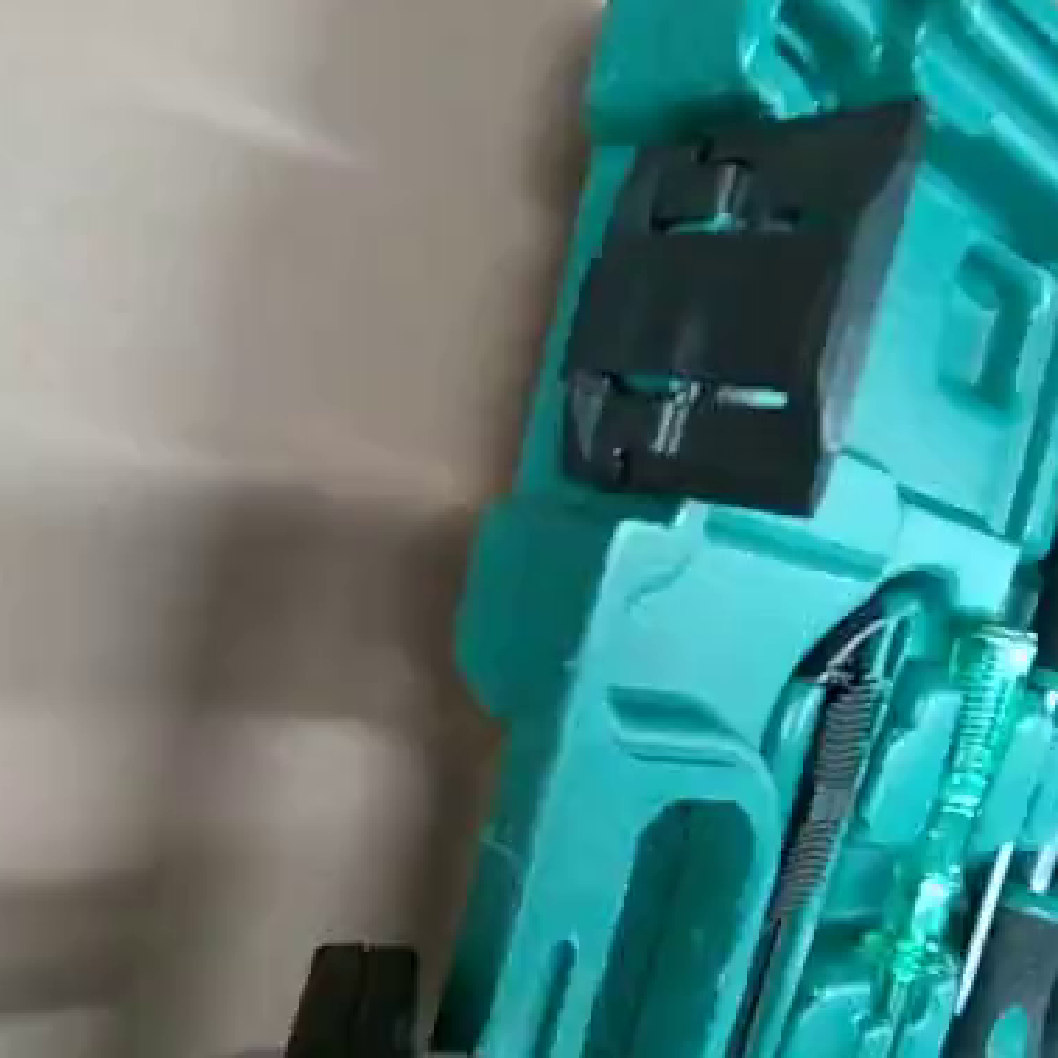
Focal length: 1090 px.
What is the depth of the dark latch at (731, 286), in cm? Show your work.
Real size: about 4.7 cm
Edges: (674, 497), (778, 119)
Size in the image = sqrt((778 - 674)^2 + (497 - 119)^2) = 392 px
Depth = focal length * real size / size in the image = 1090 * 4.7 / 392 = 13.1 cm
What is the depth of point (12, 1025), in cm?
17.1
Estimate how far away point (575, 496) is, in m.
0.144
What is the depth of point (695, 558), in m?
0.144
